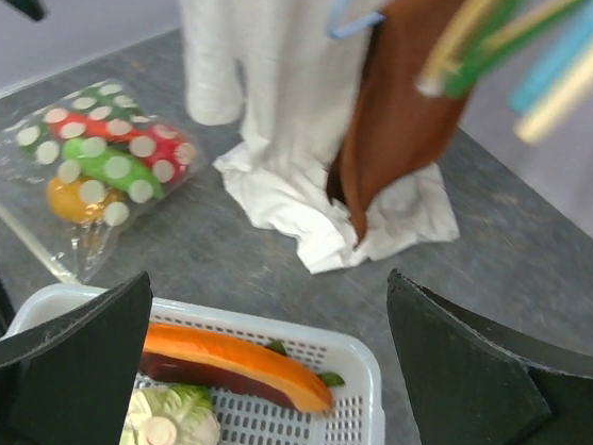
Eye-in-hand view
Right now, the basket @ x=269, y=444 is 36.3 centimeters from the gripper tips.
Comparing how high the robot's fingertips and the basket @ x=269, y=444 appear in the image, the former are higher.
